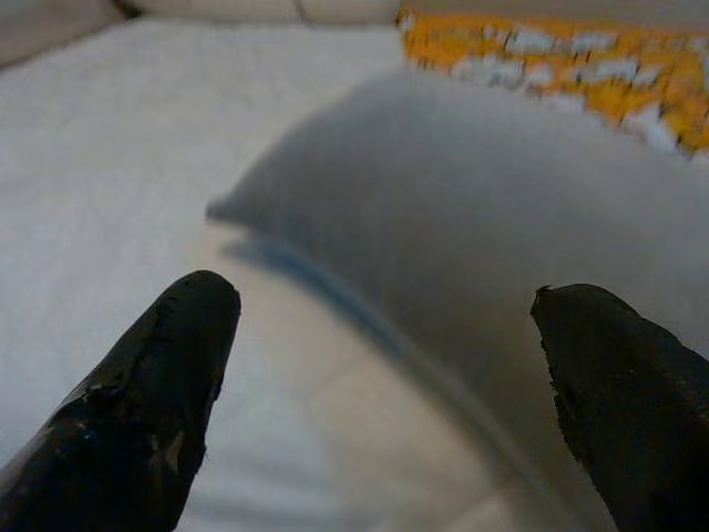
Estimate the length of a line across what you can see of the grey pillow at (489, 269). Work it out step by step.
Actual size ≈ 17.5 cm
Edge pixels: (420, 354), (605, 128)
Apparent size = sqrt((605 - 420)^2 + (354 - 128)^2) = 292 px
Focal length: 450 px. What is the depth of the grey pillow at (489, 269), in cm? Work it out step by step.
Depth = focal length * actual size / apparent size = 450 * 17.5 / 292 = 27.0 cm
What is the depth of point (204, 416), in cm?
7.3
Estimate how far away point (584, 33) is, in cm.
106.4
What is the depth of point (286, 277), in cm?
37.6
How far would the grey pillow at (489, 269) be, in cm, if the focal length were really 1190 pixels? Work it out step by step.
Depth = focal length * actual size / apparent size = 1190 * 17.5 / 292 = 71.3 cm
